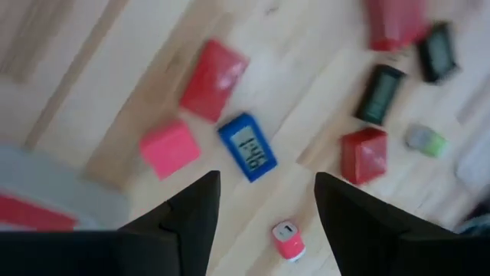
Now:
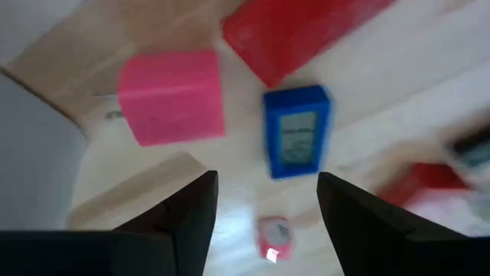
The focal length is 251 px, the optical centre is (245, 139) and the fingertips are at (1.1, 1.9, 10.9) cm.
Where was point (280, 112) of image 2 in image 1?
[229, 134]
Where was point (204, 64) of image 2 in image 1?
[177, 123]
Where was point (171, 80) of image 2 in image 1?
[165, 133]
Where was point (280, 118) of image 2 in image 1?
[232, 138]
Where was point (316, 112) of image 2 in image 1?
[250, 126]
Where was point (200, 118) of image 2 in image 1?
[184, 150]
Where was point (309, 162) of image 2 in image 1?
[268, 160]
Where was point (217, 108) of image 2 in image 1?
[192, 141]
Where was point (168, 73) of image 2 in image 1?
[162, 132]
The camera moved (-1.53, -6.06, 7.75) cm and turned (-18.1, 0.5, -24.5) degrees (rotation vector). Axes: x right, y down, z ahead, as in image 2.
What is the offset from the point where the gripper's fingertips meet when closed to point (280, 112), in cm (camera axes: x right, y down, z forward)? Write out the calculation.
Match in image 1: (229, 134)
Lens distortion: small
With the camera's turn undone = (229, 134) rotated by (18.1, -0.5, 24.5) degrees = (247, 47)
Disparity in y = 47 - 112 = -65 px
Pixels from centre = 47 - 139 = -92 px
Depth = (focal length * move down - pixels from centre * move ahead) / disparity = (251 * (-6.06) - (-92) * 7.75) / (-65) = (-1521.06 - (-713)) / (-65) = -808.06 / (-65) = 12.4 cm
Right of the camera = (x - centre x) * depth / focal length = (280 - 245) * 12.4 / 251 = 1.7 cm
Down from the camera = (y - centre y) * depth / focal length = (112 - 139) * 12.4 / 251 = -1.3 cm
From the fingertips = (right, down, depth) - fingertips = (1.7, -1.3, 12.4) - (1.1, 1.9, 10.9) = (0.6, -3.2, 1.5) cm
Between the fingers? no
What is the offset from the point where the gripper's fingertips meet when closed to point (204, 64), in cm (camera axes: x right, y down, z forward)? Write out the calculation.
Match in image 1: (177, 123)
Lens distortion: small
With the camera's turn undone = (177, 123) rotated by (18.1, -0.5, 24.5) degrees = (200, 10)
Disparity in y = 10 - 64 = -54 px
Pixels from centre = 10 - 139 = -129 px
Depth = (focal length * move down - pixels from centre * move ahead) / disparity = (251 * (-6.06) - (-129) * 7.75) / (-54) = (-1521.06 - (-999.75)) / (-54) = -521.31 / (-54) = 9.7 cm
Right of the camera = (x - centre x) * depth / focal length = (204 - 245) * 9.7 / 251 = -1.6 cm
Down from the camera = (y - centre y) * depth / focal length = (64 - 139) * 9.7 / 251 = -2.9 cm
From the fingertips = (right, down, depth) - fingertips = (-1.6, -2.9, 9.7) - (1.1, 1.9, 10.9) = (-2.7, -4.8, -1.2) cm
Between the fingers? no
